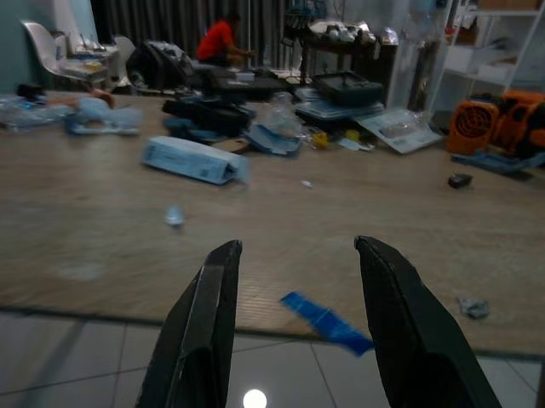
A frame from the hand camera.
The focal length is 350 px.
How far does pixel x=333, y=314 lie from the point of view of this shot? The camera is 25.9 cm from pixel x=333, y=314.
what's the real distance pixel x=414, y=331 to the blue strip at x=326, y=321 Straight line: 19.2 cm.
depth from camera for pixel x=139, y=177 Around 45.0 cm.
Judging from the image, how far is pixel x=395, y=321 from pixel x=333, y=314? Around 19.1 cm.
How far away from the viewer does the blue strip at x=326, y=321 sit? Somewhere near 25.2 cm.
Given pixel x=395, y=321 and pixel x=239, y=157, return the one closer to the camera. Looks like pixel x=395, y=321.
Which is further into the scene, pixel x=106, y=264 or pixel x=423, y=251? That would be pixel x=423, y=251.
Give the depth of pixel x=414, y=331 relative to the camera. That's 7.0 cm.
